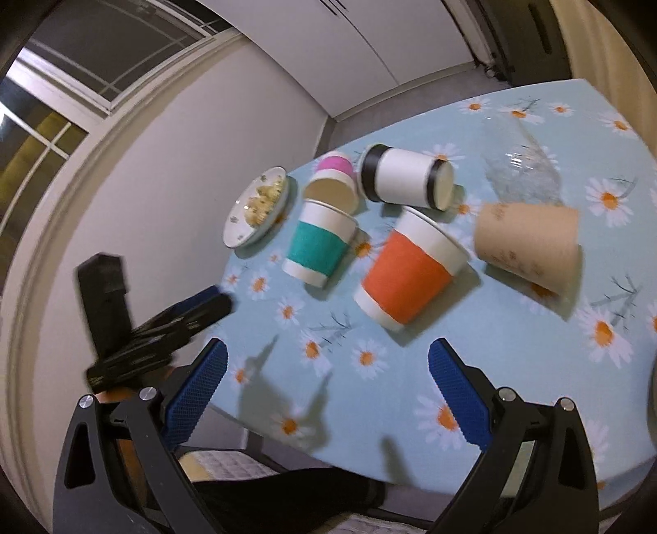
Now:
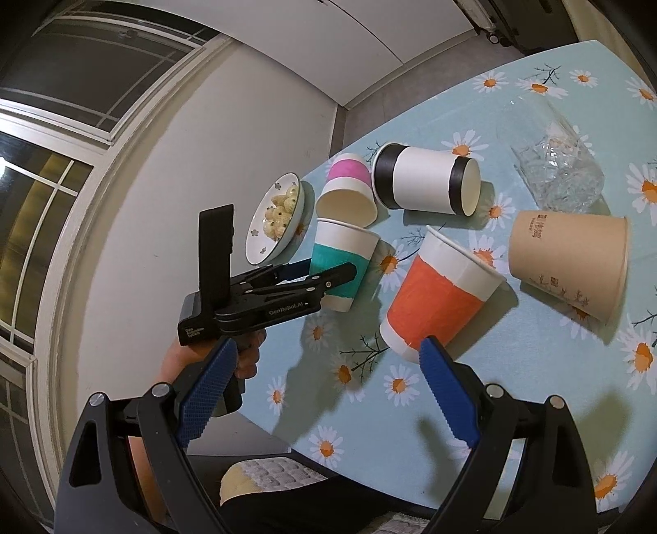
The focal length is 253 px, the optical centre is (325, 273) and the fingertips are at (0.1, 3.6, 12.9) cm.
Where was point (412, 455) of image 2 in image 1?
[376, 429]
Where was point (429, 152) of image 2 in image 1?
[412, 153]
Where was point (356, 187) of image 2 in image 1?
[342, 178]
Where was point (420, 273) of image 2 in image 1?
[395, 242]
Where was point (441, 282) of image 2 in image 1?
[413, 249]
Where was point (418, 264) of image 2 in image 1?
[394, 235]
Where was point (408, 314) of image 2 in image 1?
[383, 279]
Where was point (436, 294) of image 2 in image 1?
[409, 260]
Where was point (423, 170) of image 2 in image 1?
[404, 168]
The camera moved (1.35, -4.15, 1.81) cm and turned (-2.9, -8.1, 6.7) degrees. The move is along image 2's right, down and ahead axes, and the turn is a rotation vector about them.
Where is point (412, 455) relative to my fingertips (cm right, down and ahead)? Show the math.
In image 1: (376, 429)
Lens distortion: too large to triangulate
Depth by eye ~ 17.6 cm
Right of the camera ~ 8.0 cm
Down from the camera ~ 16.7 cm
From the fingertips = (right, down, depth) - fingertips = (8.0, 16.7, 17.6) - (0.1, 3.6, 12.9) = (7.9, 13.1, 4.7) cm
Would closing now pinch that exact spot? no
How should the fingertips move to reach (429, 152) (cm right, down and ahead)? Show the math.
In image 1: (412, 153)
Lens distortion: too large to triangulate
Depth by eye ~ 19.9 cm
Right of the camera ~ 9.6 cm
Down from the camera ~ -11.1 cm
From the fingertips = (right, down, depth) - fingertips = (9.6, -11.1, 19.9) - (0.1, 3.6, 12.9) = (9.5, -14.7, 7.0) cm
Would closing now pinch that exact spot? no
